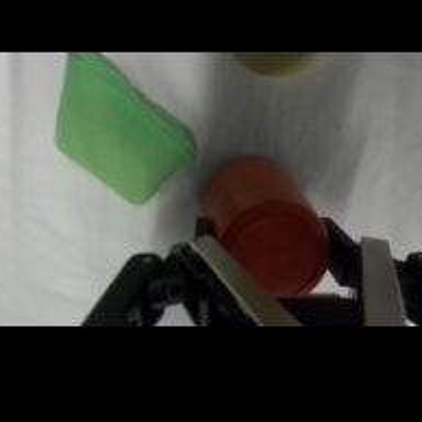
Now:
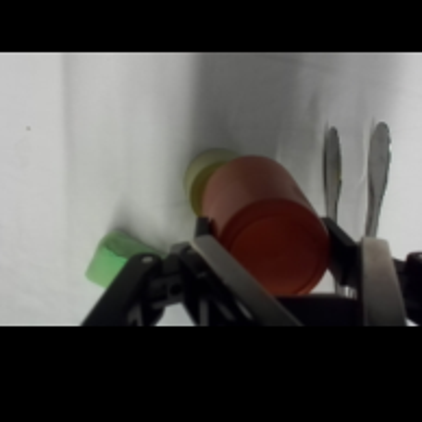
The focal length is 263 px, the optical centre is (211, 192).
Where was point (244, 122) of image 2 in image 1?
out of view
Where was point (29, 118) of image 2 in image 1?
out of view
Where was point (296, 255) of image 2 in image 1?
moved
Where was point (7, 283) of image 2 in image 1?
out of view
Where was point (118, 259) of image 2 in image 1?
[103, 72]
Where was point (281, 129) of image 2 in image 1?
out of view
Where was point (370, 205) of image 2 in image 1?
out of view
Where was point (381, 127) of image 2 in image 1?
out of view
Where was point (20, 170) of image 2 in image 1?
out of view
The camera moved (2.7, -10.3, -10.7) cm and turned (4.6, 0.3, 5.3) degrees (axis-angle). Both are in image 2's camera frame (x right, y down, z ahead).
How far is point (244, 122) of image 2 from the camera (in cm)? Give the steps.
Match in image 1: out of view, so can't triangulate
Estimated depth ≈ 29.3 cm
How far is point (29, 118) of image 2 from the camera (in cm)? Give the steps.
Match in image 1: out of view, so can't triangulate
Estimated depth ≈ 28.5 cm
